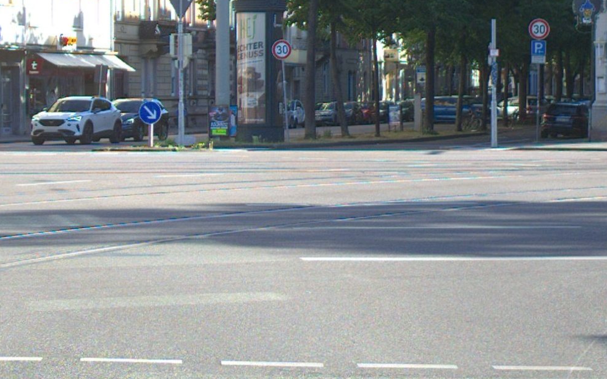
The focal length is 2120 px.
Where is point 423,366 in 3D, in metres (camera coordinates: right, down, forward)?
(0.62, 0.91, 11.09)

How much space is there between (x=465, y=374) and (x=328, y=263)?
589cm

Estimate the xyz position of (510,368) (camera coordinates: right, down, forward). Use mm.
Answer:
(1073, 923, 11084)

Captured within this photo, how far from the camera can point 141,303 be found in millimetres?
13657

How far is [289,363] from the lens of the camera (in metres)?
11.1

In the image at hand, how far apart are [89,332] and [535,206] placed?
12.2 meters

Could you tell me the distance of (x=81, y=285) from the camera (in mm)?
14721

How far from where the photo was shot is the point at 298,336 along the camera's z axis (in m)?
12.2

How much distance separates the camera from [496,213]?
2261 cm

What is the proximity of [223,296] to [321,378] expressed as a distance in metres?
3.69

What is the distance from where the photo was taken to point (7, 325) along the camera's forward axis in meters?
12.5

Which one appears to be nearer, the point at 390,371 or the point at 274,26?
the point at 390,371

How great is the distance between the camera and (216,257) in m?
17.1

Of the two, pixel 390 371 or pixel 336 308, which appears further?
pixel 336 308

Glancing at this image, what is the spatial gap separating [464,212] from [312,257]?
573 cm

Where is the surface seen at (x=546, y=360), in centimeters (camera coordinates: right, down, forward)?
(129, 90, 1135)

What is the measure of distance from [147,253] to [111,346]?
594 cm

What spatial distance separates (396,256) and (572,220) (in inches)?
187

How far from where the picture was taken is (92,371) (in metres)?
10.5

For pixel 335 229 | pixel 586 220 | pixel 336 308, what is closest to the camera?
pixel 336 308

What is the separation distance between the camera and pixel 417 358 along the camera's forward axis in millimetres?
11367

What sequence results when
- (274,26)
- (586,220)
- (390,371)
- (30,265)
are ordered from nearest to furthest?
(390,371)
(30,265)
(586,220)
(274,26)
